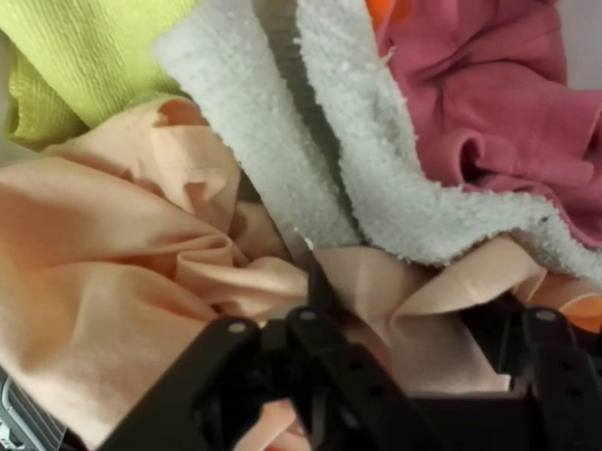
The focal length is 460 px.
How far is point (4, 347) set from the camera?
0.516 ft

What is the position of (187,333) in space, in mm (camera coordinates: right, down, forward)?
(-40, 38, 163)

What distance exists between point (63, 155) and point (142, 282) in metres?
0.063

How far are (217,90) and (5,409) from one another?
67.53 inches

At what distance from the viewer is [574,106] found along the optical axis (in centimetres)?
14.2

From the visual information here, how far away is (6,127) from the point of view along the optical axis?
0.201m

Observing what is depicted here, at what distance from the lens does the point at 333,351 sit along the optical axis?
0.328ft

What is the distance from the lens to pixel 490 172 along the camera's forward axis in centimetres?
14.2

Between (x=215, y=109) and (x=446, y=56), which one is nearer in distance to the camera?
(x=215, y=109)

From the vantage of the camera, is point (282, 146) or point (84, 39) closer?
point (282, 146)

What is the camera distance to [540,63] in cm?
17.7

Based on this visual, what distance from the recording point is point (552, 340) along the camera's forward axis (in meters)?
0.111

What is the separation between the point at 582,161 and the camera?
138 millimetres

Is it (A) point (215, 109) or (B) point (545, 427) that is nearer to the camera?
(B) point (545, 427)

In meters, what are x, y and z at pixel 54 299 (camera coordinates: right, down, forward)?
(-0.088, 0.027, 0.167)

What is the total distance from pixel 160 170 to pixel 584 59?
0.533 ft

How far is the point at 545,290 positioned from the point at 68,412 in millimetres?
159

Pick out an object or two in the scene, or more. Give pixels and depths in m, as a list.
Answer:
- whitish terry cloth (375,156): 0.127 m
- peach cloth (80,263): 0.174 m
- pink cloth (506,119): 0.150 m
- yellow-green cloth (105,50): 0.172 m
